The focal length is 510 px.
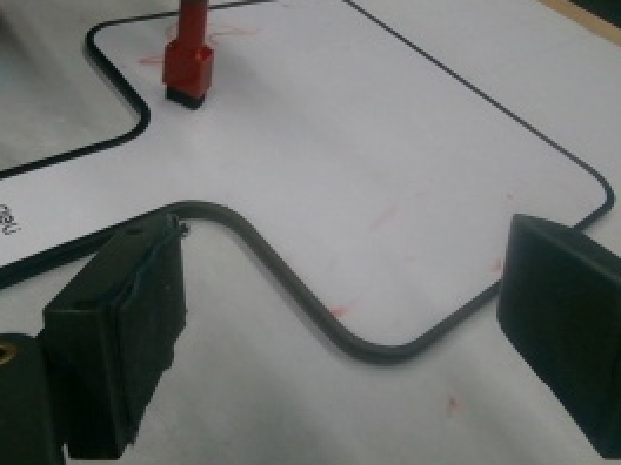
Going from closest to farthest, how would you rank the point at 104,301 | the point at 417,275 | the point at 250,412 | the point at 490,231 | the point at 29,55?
the point at 104,301 → the point at 250,412 → the point at 417,275 → the point at 490,231 → the point at 29,55

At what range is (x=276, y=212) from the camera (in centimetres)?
17.6

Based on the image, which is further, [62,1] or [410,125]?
[62,1]

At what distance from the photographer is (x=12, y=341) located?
0.067m

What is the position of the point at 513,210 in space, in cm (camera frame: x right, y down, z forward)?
(8.0, -0.9, 20.2)

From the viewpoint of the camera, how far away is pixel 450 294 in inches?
6.53

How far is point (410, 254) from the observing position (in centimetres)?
17.4

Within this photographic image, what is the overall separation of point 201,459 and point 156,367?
0.165ft

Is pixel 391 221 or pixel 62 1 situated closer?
pixel 391 221

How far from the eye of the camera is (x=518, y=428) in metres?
0.143

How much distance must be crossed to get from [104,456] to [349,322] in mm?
91

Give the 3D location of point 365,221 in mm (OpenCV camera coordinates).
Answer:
(19, -4, 181)

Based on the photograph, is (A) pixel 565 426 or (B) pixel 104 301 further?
(A) pixel 565 426

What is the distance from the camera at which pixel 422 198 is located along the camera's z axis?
196 mm

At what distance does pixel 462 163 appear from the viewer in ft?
0.711

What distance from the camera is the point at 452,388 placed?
5.79 inches

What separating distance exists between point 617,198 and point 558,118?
6.0 cm

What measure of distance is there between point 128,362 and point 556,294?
68 mm

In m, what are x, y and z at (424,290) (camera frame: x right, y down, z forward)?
(0.037, 0.019, 0.165)

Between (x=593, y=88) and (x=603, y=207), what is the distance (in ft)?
0.407

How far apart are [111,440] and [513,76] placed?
290 mm

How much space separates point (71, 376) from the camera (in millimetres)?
66

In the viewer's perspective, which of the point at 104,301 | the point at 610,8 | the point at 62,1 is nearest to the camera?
the point at 104,301
